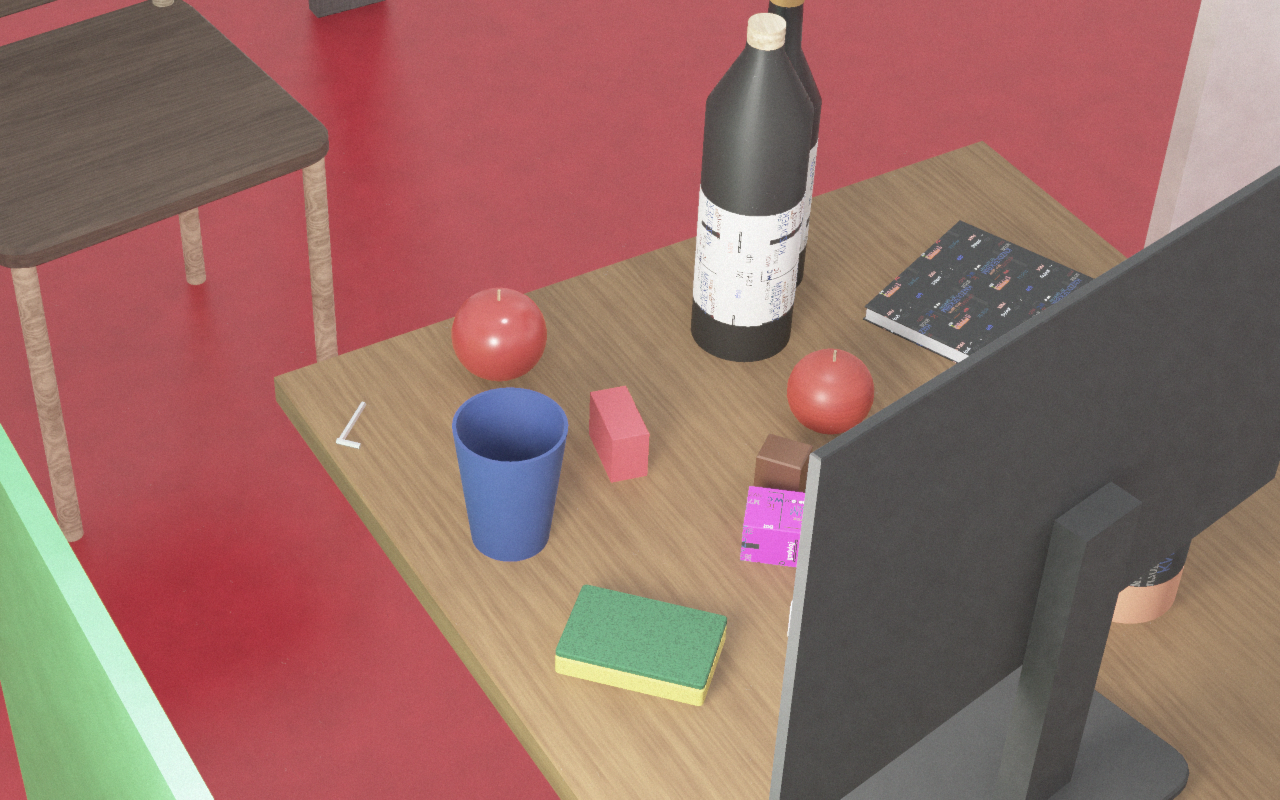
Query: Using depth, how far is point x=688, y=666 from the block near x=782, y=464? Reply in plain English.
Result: About 0.21 m.
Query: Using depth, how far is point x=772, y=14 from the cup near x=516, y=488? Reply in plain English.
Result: About 0.43 m.
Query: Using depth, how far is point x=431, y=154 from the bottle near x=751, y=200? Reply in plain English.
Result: About 1.73 m.
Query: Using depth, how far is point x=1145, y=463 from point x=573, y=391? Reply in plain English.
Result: About 0.59 m.
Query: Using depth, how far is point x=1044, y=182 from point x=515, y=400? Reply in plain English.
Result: About 1.94 m.
